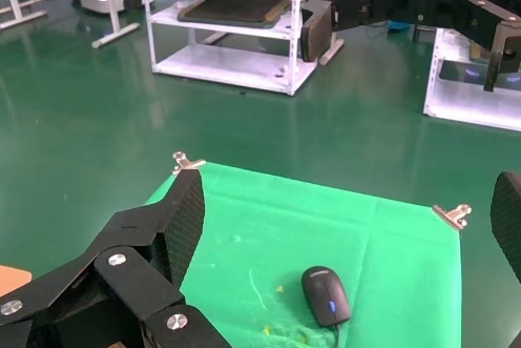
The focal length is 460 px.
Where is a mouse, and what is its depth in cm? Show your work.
Location: (327, 294)
Endpoints: (313, 267), (338, 325)
Span in the image = √((338 − 313)² + (325 − 267)²) = 63 px
Real span ≈ 9.3 cm
Distance from the camera = focal length × real span ÷ span in the image = 460 × 9.3 ÷ 63 = 67.9 cm
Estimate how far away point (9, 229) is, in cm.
165.4
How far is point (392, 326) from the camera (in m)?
0.66
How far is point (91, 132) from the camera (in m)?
2.18
